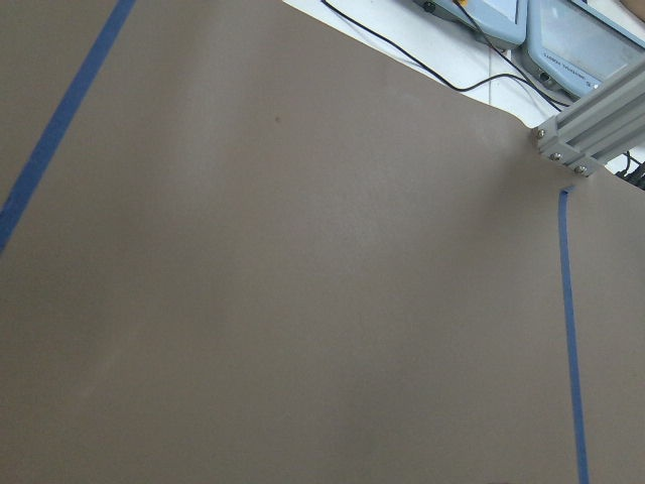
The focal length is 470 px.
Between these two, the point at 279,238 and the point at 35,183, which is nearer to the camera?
the point at 35,183

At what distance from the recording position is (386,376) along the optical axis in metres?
0.298

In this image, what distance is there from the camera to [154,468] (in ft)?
0.748

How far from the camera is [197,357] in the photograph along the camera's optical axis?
255mm

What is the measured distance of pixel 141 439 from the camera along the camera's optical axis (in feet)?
0.755

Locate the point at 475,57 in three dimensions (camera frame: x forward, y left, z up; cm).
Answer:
(65.6, -21.3, 26.2)

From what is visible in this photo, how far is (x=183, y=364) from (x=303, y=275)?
0.299 ft

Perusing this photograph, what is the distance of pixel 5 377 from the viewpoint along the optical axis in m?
0.217

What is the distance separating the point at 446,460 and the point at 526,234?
205 mm

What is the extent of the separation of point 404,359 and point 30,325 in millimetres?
215

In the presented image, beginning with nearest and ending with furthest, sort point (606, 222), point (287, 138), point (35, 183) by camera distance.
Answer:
point (35, 183)
point (287, 138)
point (606, 222)

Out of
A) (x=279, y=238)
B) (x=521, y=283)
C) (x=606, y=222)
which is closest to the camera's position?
(x=279, y=238)

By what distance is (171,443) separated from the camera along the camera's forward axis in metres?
0.235

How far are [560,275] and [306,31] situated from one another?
11.69 inches

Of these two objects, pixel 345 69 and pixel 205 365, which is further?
pixel 345 69

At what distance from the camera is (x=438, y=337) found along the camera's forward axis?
1.071 feet

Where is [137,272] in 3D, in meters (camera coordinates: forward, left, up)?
(0.259, 0.102, -0.015)

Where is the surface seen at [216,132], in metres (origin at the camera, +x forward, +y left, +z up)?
(0.314, 0.071, 0.075)

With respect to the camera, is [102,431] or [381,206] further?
[381,206]

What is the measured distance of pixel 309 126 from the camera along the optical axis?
1.146 ft

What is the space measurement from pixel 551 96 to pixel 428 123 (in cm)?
39.9

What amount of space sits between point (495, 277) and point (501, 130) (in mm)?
155

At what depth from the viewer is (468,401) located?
1.037 feet
